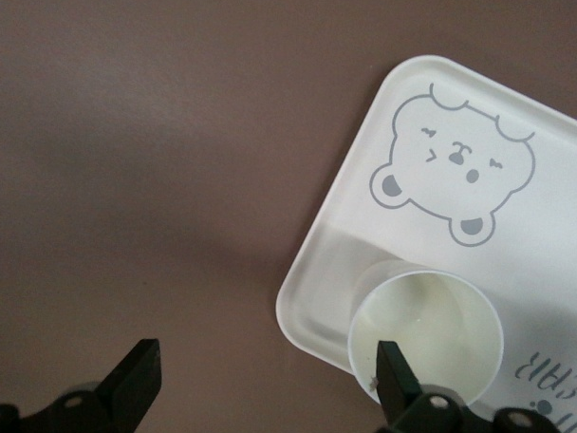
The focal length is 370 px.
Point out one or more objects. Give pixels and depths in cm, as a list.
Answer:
- small round white cup (440,311): 24.5 cm

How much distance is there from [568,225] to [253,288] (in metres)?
0.227

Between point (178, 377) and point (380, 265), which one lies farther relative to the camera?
point (178, 377)

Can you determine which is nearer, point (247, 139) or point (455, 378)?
point (455, 378)

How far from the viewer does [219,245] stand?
273mm

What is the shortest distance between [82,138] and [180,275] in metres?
0.127

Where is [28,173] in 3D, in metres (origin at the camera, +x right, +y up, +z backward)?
(-0.199, 0.033, -0.281)

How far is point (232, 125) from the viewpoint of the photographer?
267 mm

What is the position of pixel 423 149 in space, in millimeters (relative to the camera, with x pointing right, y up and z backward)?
(94, 46, -255)

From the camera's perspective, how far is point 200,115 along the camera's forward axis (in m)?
0.269

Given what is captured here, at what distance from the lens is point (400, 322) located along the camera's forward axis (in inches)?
10.23

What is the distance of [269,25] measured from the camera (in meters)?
0.261

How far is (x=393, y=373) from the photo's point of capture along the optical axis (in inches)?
4.86

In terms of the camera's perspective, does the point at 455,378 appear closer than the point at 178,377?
Yes

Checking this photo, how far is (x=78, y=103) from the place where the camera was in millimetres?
275

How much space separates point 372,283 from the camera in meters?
0.209

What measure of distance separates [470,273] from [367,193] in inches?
3.68

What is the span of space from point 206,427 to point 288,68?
0.277m
